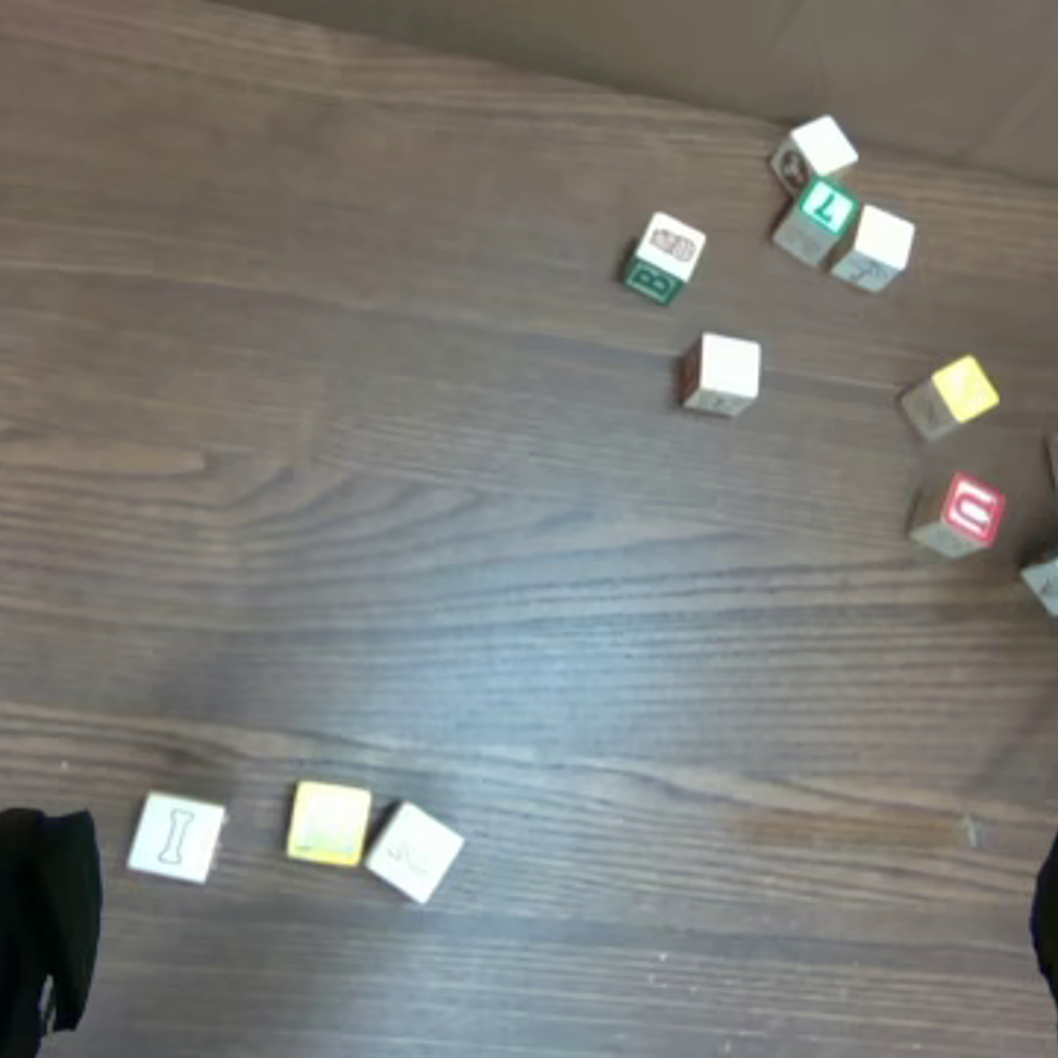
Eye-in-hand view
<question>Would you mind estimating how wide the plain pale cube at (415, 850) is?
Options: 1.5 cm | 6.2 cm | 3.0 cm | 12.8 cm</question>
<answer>3.0 cm</answer>
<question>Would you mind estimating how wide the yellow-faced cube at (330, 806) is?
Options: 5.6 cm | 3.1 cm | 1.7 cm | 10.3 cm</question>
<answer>3.1 cm</answer>
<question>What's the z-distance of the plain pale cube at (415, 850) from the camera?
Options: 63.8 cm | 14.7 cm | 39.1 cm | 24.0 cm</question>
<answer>39.1 cm</answer>
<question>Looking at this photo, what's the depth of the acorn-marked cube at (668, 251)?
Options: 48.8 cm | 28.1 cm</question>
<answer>48.8 cm</answer>
